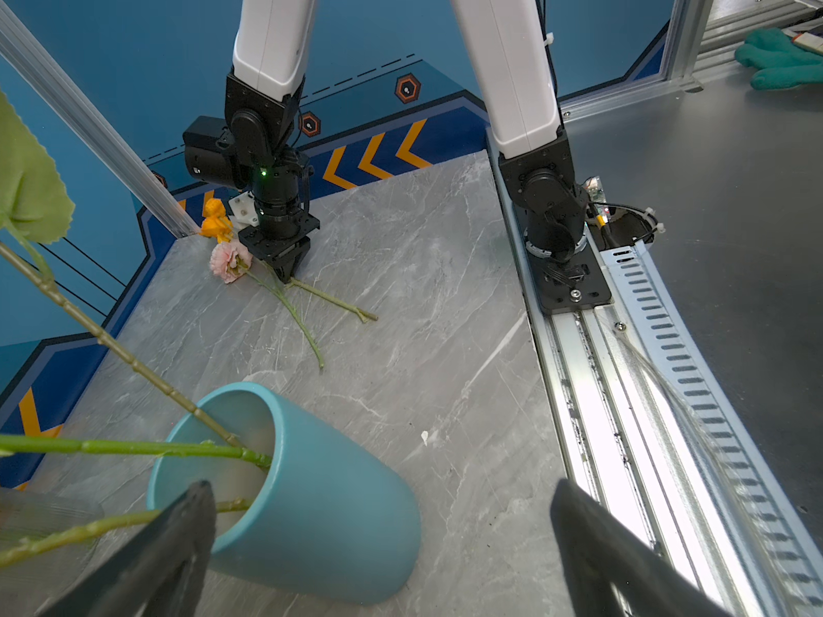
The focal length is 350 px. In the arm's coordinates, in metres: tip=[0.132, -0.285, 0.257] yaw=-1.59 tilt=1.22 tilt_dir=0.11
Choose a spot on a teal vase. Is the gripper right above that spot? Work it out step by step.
Teal vase: at (326, 536)
Where the gripper would land: (486, 587)
Offset right in the image ~ -0.060 m
Offset up in the image ~ 0.010 m
Image right, in the arm's axes = (cos(yaw), sin(yaw)) = (cos(-1.59), sin(-1.59)) = (-0.019, -1.000)
Image up, in the arm's axes = (-sin(yaw), cos(yaw)) = (1.000, -0.019)
Move = offset right * image right + offset up * image up = -0.060 * (-0.019, -1.000) + 0.010 * (1.000, -0.019) = (0.011, 0.060) m
New position = tip + move = (0.132, -0.285) + (0.011, 0.060) = (0.143, -0.225) m
Length of the move = sqrt(0.011**2 + 0.060**2) = 0.061 m
Lined up (within 0.02 m)? 0.061 >= 0.02, so no
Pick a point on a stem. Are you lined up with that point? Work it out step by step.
Stem: at (11, 556)
Where the gripper would land: (486, 587)
Offset right in the image ~ -0.124 m
Offset up in the image ~ -0.007 m (measured parallel to the ground, though from here the point appears above the landing spot)
Image right, in the arm's axes = (cos(yaw), sin(yaw)) = (cos(-1.59), sin(-1.59)) = (-0.019, -1.000)
Image up, in the arm's axes = (-sin(yaw), cos(yaw)) = (1.000, -0.019)
Move = offset right * image right + offset up * image up = -0.124 * (-0.019, -1.000) + (-0.007) * (1.000, -0.019) = (-0.005, 0.124) m
New position = tip + move = (0.132, -0.285) + (-0.005, 0.124) = (0.127, -0.161) m
Length of the move = sqrt((-0.005)**2 + 0.124**2) = 0.124 m
Lined up (within 0.02 m)? 0.124 >= 0.02, so no
